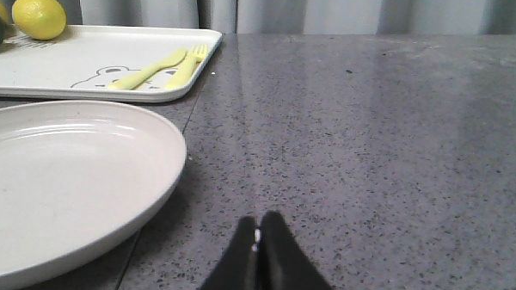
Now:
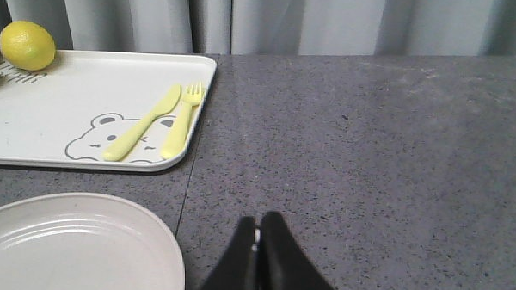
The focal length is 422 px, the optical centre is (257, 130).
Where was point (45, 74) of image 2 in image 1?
[54, 43]
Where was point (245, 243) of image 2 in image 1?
on the gripper
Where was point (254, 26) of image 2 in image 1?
[259, 5]
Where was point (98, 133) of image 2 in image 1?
[103, 78]
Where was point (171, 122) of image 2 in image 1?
[175, 72]
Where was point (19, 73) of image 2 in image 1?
[29, 42]
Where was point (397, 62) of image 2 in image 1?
[400, 38]
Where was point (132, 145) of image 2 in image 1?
[136, 84]
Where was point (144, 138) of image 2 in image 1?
[148, 82]
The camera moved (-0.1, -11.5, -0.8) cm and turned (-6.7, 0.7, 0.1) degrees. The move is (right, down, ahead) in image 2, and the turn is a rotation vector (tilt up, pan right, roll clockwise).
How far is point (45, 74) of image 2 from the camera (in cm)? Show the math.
Same point in image 1: (54, 43)
Lens distortion: small
Corrected for the turn = (54, 43) rotated by (6.7, -0.7, -0.1) degrees = (41, -10)
Disparity in y = -10 − 74 = -84 px
Pixels from centre = -10 − 130 = -140 px
Depth = (focal length × move down − pixels from centre × move ahead) ÷ disparity = (422 × (-11.5) − (-140) × (-0.8)) ÷ (-84) = (-4853 − 112) ÷ (-84) = -4965 ÷ (-84) = 59.1 cm
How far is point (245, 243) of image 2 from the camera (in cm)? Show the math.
Same point in image 1: it moves with the camera, so can't triangulate
Depth by eye ≈ 9.5 cm
